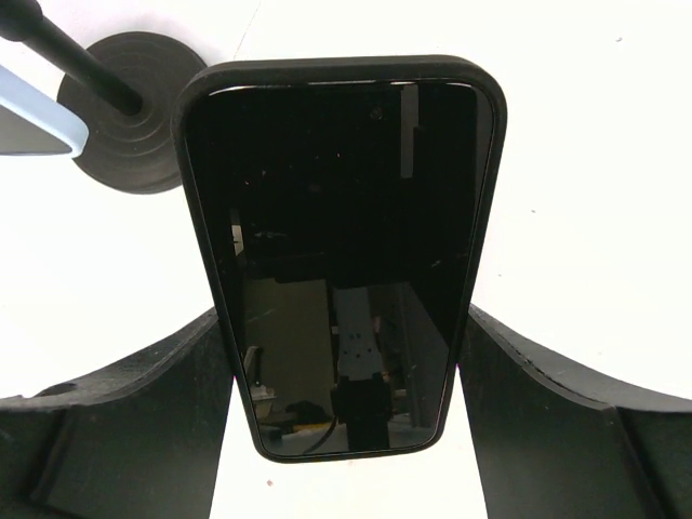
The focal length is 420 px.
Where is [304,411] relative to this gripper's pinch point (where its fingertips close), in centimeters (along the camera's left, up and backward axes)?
(1.5, -3.7, -0.2)

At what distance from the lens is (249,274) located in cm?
11.7

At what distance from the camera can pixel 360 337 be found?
134mm

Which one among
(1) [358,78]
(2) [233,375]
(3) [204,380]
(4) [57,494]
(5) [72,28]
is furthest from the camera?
(5) [72,28]

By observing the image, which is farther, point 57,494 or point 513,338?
point 513,338

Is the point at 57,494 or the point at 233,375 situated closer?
the point at 57,494

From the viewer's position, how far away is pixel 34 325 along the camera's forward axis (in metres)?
0.287

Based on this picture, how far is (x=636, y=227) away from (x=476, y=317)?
24.8 centimetres

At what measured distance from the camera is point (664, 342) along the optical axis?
299 millimetres

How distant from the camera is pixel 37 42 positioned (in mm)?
190

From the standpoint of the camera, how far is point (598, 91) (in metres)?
0.306

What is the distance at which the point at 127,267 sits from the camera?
29.1 cm

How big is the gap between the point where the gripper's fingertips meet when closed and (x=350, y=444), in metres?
0.056

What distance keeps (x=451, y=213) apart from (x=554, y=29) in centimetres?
28.1

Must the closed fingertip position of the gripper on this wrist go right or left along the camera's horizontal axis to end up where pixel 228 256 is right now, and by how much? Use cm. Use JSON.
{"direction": "left", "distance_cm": 3.2}

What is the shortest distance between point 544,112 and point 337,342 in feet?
0.853

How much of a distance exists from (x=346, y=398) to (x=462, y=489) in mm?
194

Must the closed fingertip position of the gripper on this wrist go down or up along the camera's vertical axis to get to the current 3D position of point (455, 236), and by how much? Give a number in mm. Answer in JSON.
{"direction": "up", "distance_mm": 24}

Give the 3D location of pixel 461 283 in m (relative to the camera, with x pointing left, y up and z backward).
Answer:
(-0.032, -0.006, -0.124)

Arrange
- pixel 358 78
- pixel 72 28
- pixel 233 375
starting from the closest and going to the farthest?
pixel 358 78
pixel 233 375
pixel 72 28

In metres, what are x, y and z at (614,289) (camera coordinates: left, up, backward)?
(-0.188, -0.019, -0.299)

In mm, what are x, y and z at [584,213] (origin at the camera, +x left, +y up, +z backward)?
(-168, 35, -301)

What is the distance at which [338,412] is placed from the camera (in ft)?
0.502

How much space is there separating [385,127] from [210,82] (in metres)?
0.039

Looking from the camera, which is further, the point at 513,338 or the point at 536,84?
the point at 536,84

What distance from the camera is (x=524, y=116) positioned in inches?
11.95

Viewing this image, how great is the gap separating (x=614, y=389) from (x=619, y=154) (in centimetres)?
29.2
